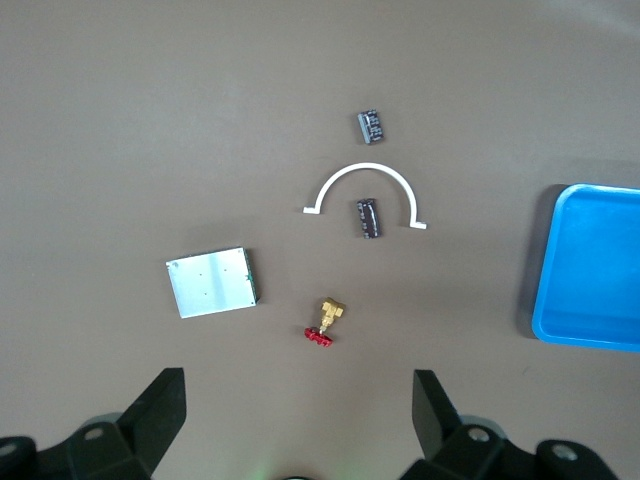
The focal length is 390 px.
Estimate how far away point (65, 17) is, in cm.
60.3
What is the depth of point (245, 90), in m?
0.61
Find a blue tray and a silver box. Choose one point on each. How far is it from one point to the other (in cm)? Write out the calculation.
Blue tray: at (587, 302), depth ≈ 65.6 cm
Silver box: at (210, 282), depth ≈ 63.1 cm
Difference in the image plane ≈ 63.6 cm
Depth difference = 65.6 - 63.1 = 2.5 cm
Distance = √(difference in the image plane² + depth difference²) = √(63.6² + 2.5²) = 63.6 cm
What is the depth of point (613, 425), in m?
0.69
